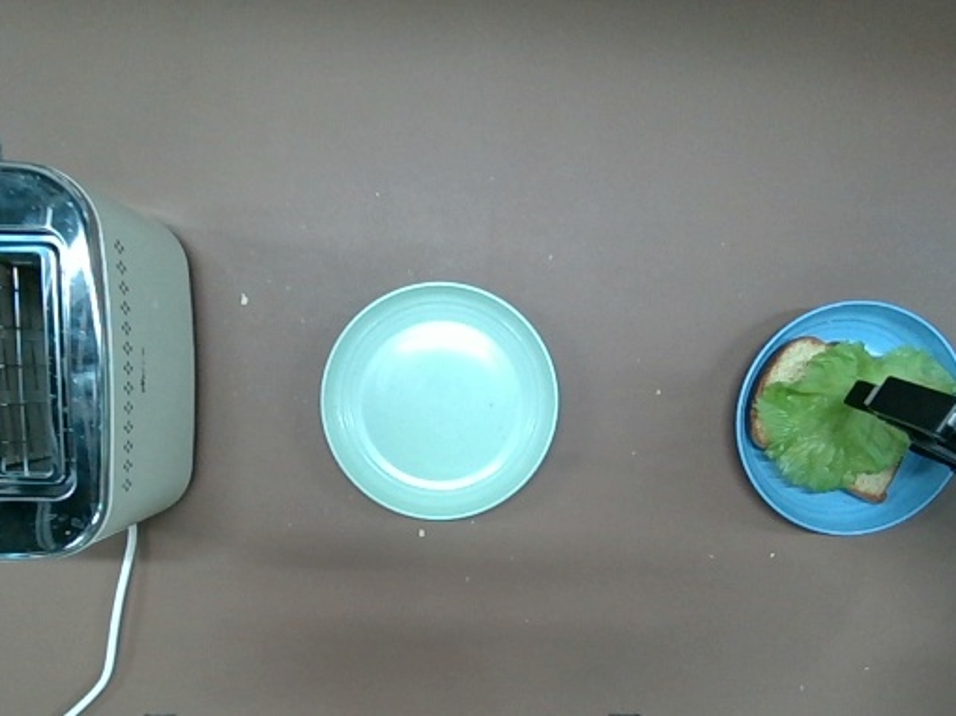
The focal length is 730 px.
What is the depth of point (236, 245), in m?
0.616
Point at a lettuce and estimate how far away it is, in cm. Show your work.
Pixel: (824, 443)
Opposite edges: (821, 354), (893, 463)
Size in the image = sqrt((893 - 821)^2 + (463 - 354)^2) = 131 px
True size ≈ 10.8 cm
Distance = focal length * true size / size in the image = 730 * 10.8 / 131 = 60.2 cm
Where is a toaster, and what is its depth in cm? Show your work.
Pixel: (75, 285)
Opposite edges: (14, 163), (41, 555)
Size in the image = sqrt((41 - 14)^2 + (555 - 163)^2) = 393 px
True size ≈ 24.3 cm
Distance = focal length * true size / size in the image = 730 * 24.3 / 393 = 45.1 cm
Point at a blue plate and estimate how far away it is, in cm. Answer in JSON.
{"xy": [878, 326], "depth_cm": 61.1}
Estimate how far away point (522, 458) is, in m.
0.619
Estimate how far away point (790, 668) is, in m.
0.657
